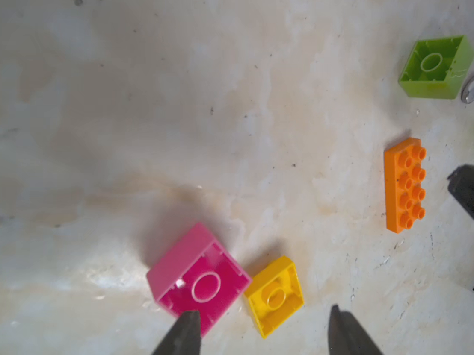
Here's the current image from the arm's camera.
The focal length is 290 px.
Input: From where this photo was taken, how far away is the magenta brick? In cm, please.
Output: 12.2 cm.
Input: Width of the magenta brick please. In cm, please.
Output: 3.6 cm.
